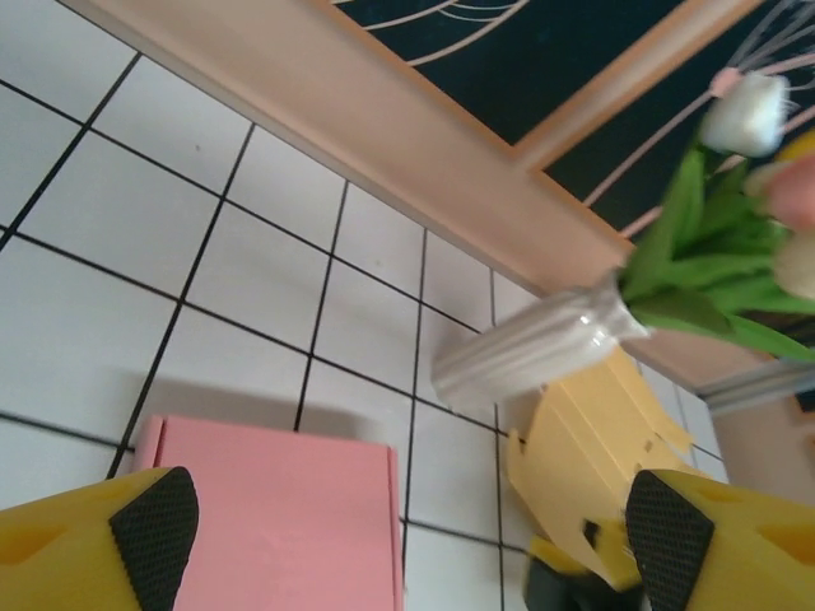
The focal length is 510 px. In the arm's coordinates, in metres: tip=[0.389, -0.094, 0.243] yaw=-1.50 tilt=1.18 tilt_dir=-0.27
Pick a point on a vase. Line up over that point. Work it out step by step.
Vase: at (535, 350)
Where the gripper would land: (110, 586)
Error right in the image ≈ 0.213 m
Error up in the image ≈ 0.156 m
Image right, in the arm's axes = (cos(yaw), sin(yaw)) = (cos(-1.50), sin(-1.50)) = (0.071, -0.997)
Image up, in the arm's axes = (-sin(yaw), cos(yaw)) = (0.997, 0.071)
Move = error right · image right + error up · image up = 0.213 · (0.071, -0.997) + 0.156 · (0.997, 0.071) = (0.171, -0.201) m
New position = tip + move = (0.389, -0.094) + (0.171, -0.201) = (0.560, -0.295) m
Distance to move = √(0.171² + (-0.201)²) = 0.264 m
Already lined up (within 0.02 m)? 0.264 ≥ 0.02, so no
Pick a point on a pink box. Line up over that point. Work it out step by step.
Pink box: at (280, 522)
Where the gripper would land: (110, 586)
Error right in the image ≈ 0.066 m
Error up in the image ≈ 0.031 m
Image right, in the arm's axes = (cos(yaw), sin(yaw)) = (cos(-1.50), sin(-1.50)) = (0.071, -0.997)
Image up, in the arm's axes = (-sin(yaw), cos(yaw)) = (0.997, 0.071)
Move = error right · image right + error up · image up = 0.066 · (0.071, -0.997) + 0.031 · (0.997, 0.071) = (0.036, -0.064) m
New position = tip + move = (0.389, -0.094) + (0.036, -0.064) = (0.425, -0.158) m
Distance to move = √(0.036² + (-0.064)²) = 0.073 m
Already lined up (within 0.02 m)? 0.073 ≥ 0.02, so no
